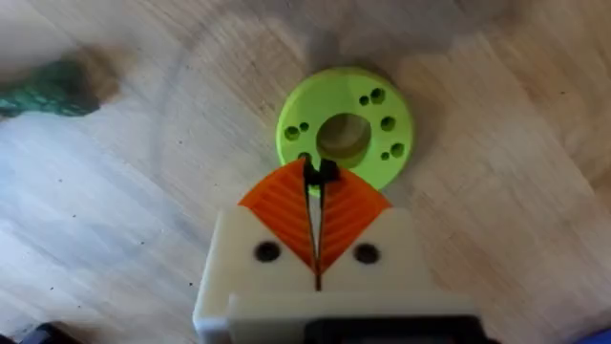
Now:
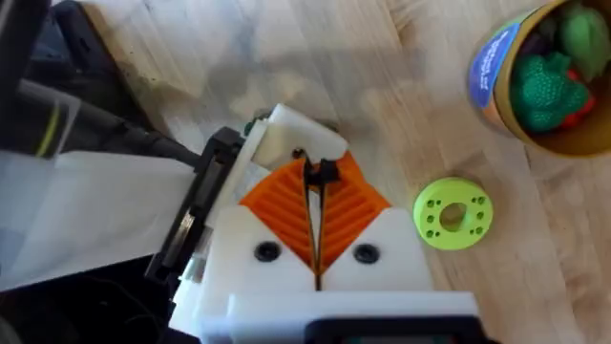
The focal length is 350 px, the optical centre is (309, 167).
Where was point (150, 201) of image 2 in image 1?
out of view
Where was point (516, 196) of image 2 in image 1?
[446, 67]
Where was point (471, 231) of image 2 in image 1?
[383, 156]
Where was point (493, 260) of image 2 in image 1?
[449, 185]
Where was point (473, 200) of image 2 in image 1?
[365, 101]
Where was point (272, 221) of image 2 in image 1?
on the gripper
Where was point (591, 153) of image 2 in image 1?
out of view
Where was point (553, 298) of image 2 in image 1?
[571, 210]
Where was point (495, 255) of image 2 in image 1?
[449, 177]
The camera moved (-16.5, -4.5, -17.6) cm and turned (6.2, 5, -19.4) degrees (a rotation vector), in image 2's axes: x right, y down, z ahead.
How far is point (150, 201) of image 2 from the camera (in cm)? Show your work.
Same point in image 1: out of view, so can't triangulate
Depth ≈ 18.6 cm
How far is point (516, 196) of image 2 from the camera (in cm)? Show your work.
Same point in image 1: (446, 67)
Lens distortion: small
Corrected for the turn = (446, 67) rotated by (-6.2, -5, 19.4) degrees = (428, 152)
Shift in x = 428 − 516 = -88 px
Pixels from centre = 428 − 309 = 119 px
Depth = (focal length × move right − pixels from centre × move ahead) ÷ shift = (350 × (-16.5) − 119 × (-17.6)) ÷ (-88) = (-5775 − (-2094.4)) ÷ (-88) = -3680.6 ÷ (-88) = 41.8 cm
